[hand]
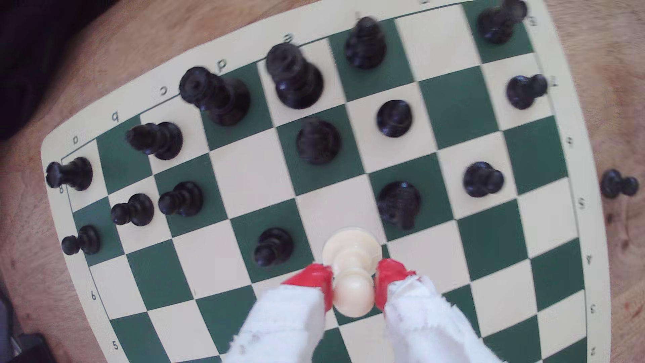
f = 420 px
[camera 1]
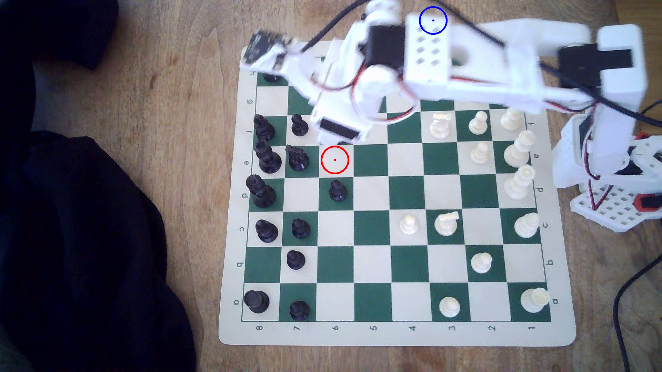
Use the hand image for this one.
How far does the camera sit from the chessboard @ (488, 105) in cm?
20.2

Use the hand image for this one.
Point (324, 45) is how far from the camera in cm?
20.2

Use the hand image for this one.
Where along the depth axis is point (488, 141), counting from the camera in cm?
20.4

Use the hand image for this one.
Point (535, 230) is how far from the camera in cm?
20.8

